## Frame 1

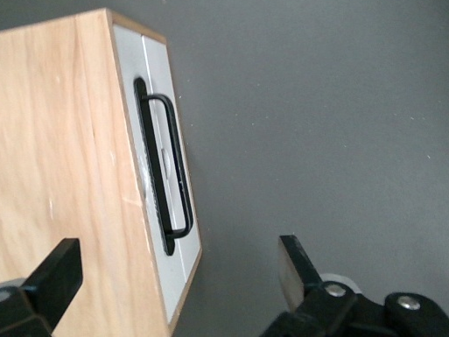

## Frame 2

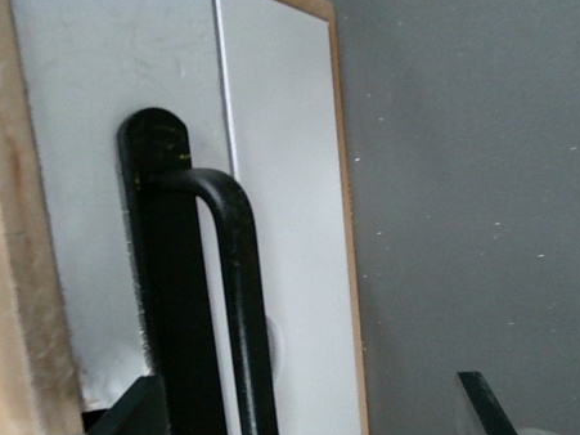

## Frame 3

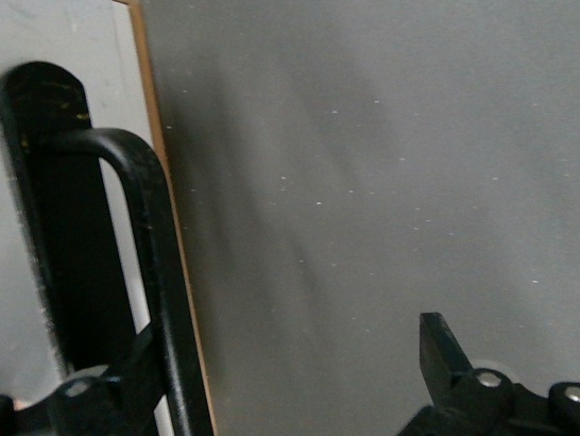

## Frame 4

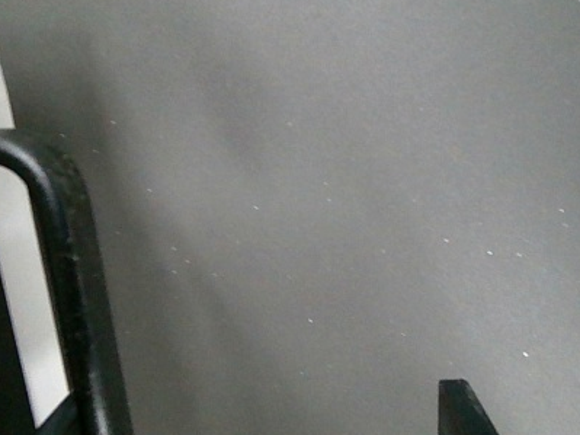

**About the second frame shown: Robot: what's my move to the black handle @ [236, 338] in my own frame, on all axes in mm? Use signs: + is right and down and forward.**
(-24, -23, -2)

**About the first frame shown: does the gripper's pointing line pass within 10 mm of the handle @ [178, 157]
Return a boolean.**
false

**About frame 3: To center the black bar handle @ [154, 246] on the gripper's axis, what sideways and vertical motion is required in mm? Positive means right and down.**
(-40, -48)

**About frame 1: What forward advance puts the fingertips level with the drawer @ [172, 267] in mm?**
228

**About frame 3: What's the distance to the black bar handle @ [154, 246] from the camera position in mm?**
119

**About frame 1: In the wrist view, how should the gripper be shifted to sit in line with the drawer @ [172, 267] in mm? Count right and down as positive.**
(-25, 121)

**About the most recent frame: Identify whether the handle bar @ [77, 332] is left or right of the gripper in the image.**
left

